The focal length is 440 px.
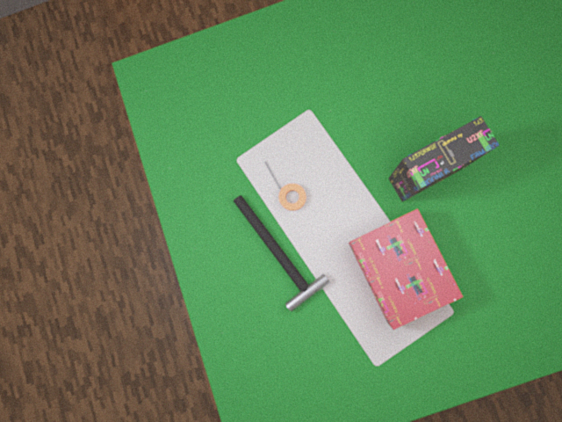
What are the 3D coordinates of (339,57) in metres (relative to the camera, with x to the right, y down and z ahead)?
(0.142, -0.371, 1.051)

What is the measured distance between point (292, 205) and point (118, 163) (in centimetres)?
108.7

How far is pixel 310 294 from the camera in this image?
976mm

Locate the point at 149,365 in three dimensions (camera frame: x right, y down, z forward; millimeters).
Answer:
(-509, 599, 1725)

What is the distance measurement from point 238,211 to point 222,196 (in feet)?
0.17

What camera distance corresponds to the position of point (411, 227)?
2.938ft

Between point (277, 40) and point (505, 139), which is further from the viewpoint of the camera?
point (277, 40)

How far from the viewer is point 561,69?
0.99 meters

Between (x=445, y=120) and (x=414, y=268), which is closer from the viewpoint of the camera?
(x=414, y=268)

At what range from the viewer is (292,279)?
38.82 inches

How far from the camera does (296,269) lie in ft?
3.25

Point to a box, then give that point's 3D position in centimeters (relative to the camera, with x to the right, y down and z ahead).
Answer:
[405,270], at (25.6, 12.2, 88.8)

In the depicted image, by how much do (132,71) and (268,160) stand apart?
41.2 cm

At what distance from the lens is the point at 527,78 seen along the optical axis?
1.00 metres

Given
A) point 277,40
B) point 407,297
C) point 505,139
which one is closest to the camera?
point 407,297

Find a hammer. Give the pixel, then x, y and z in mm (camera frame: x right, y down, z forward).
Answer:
[283,258], at (5, 109, 990)

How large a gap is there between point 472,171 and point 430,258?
0.830ft

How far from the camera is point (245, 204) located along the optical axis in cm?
101.5

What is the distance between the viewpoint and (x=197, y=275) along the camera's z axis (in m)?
1.03
